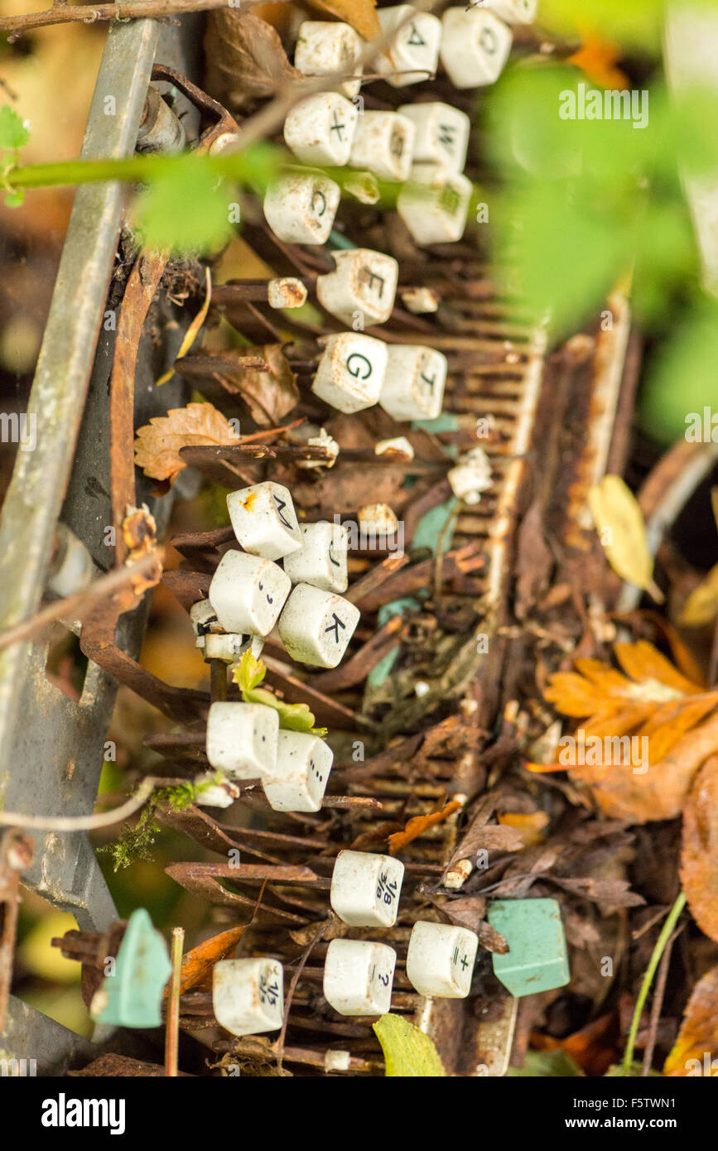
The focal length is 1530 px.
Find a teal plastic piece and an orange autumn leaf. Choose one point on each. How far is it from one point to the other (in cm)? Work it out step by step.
Teal plastic piece: at (137, 976), depth ≈ 22.4 cm
Orange autumn leaf: at (179, 436), depth ≈ 27.7 cm
Gap in the image plane ≈ 8.4 cm
Depth gap = 27.7 - 22.4 = 5.3 cm
Total distance = √(gap in the image plane² + depth gap²) = √(8.4² + 5.3²) = 9.9 cm
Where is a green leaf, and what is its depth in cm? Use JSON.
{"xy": [185, 209], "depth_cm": 24.2}
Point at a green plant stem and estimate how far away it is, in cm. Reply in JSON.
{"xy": [650, 979], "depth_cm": 30.2}
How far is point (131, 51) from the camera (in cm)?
26.1
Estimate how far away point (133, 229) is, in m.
0.260
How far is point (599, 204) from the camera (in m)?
0.324
